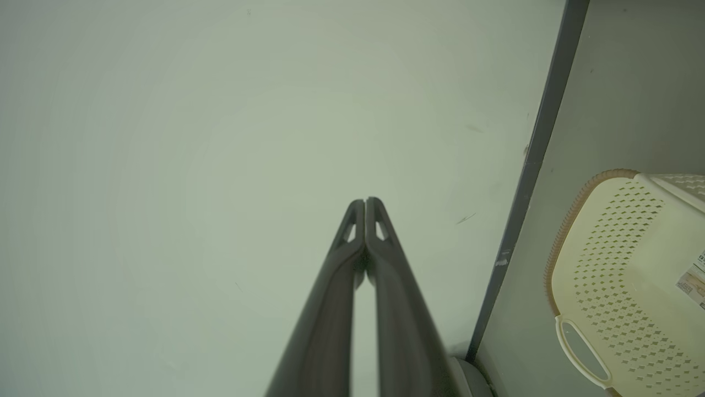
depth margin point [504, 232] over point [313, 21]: 37.5 cm
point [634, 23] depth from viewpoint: 39.1 cm
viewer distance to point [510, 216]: 76.7 cm
